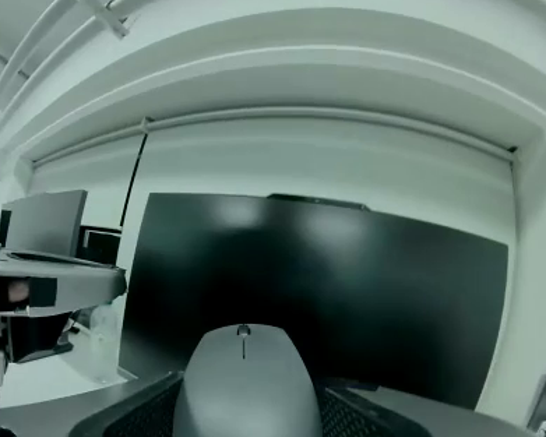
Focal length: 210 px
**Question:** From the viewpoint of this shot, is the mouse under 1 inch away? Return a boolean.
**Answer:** false

